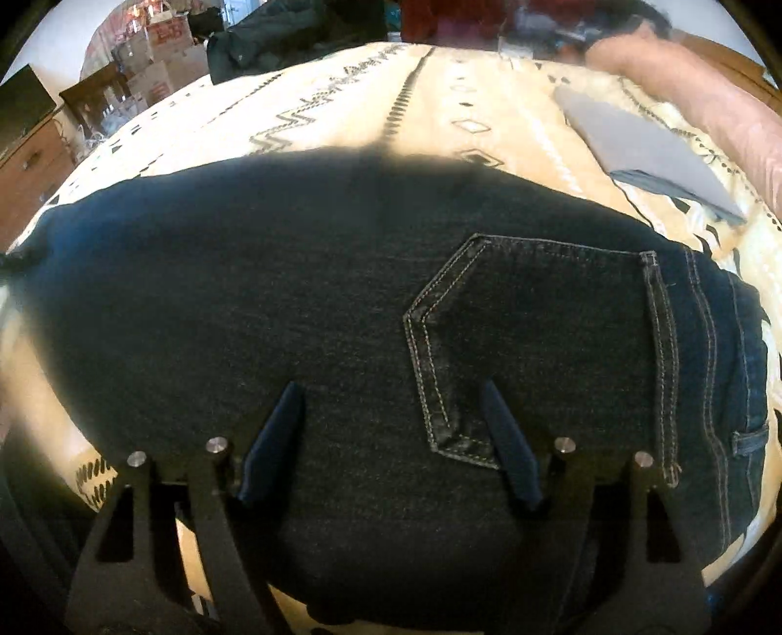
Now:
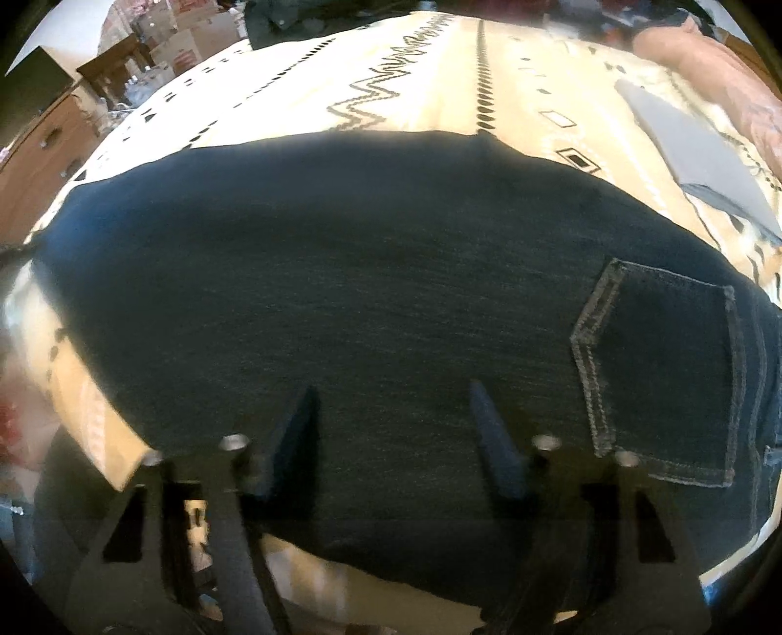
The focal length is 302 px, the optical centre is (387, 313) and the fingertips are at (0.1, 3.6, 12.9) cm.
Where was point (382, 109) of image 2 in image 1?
[294, 135]
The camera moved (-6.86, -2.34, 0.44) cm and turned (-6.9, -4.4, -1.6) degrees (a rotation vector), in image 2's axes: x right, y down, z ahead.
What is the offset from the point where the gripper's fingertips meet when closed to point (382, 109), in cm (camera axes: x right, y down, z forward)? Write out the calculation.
Match in image 1: (294, 135)
Lens distortion: too large to triangulate
Depth by eye ≈ 25.1 cm
Right of the camera ≈ -0.4 cm
Down from the camera ≈ -20.4 cm
From the fingertips = (right, down, depth) - fingertips = (-0.4, -20.4, 25.1) - (0.1, 3.6, 12.9) = (-0.5, -24.0, 12.2) cm
Between the fingers? no
